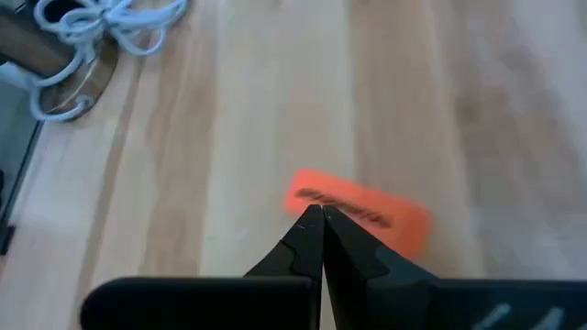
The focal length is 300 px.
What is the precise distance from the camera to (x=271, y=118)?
0.557 feet

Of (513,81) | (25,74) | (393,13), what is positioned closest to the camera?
(513,81)

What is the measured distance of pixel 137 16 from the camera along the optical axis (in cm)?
24.4

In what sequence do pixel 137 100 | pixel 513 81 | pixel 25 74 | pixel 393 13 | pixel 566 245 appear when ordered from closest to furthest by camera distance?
1. pixel 566 245
2. pixel 513 81
3. pixel 393 13
4. pixel 137 100
5. pixel 25 74

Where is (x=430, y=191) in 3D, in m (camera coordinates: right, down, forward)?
(0.055, 0.010, 0.120)

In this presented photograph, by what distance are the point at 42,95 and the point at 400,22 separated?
324 millimetres

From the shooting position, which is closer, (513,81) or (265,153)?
(513,81)

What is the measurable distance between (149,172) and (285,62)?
0.118m

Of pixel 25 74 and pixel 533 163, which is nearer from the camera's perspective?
pixel 533 163

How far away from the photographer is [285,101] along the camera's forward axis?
0.169 m

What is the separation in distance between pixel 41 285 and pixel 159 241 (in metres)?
0.120

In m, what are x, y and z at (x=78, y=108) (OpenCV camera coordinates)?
(-0.192, -0.051, 0.263)

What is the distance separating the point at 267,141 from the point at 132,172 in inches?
4.44

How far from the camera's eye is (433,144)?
125 millimetres

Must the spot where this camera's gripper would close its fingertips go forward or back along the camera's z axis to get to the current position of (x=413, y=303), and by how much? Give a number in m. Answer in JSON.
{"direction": "back", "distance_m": 0.069}

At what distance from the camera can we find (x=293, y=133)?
0.523 feet

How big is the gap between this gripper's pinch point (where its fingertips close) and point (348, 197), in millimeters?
23

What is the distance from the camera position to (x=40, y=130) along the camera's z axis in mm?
304

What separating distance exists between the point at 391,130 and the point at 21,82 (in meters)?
0.353

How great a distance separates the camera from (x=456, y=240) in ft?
0.363

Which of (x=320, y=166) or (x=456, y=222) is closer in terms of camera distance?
(x=456, y=222)

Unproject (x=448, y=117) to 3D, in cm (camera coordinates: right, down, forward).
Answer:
(6.6, -2.0, 12.6)

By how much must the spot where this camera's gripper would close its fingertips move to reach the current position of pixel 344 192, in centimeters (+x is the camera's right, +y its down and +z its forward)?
(1.2, -0.7, 2.0)

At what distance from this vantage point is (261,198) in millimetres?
156

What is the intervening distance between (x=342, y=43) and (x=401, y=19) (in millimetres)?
32

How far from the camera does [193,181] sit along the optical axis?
18.2 cm

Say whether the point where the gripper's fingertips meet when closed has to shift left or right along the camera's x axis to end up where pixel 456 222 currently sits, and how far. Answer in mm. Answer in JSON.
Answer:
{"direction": "right", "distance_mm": 51}
